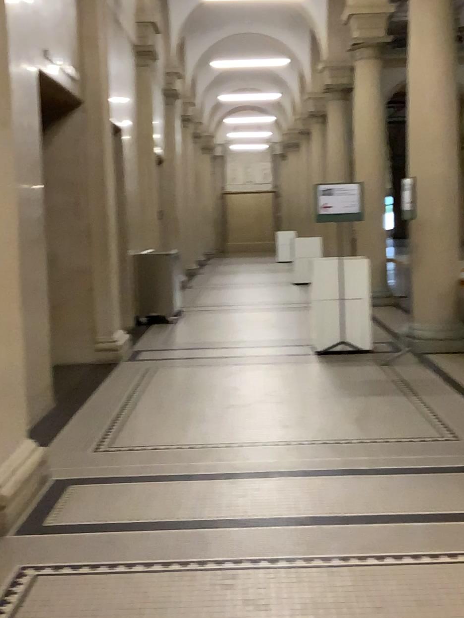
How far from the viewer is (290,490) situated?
4.29m

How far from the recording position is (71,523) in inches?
156

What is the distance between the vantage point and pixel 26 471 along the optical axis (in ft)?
14.4

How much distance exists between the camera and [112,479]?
460cm

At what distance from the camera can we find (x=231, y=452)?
495 centimetres

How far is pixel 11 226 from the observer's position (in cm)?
412

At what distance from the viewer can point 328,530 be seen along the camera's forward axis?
147 inches

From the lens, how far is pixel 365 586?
3.20 meters

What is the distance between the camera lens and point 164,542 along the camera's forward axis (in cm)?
371
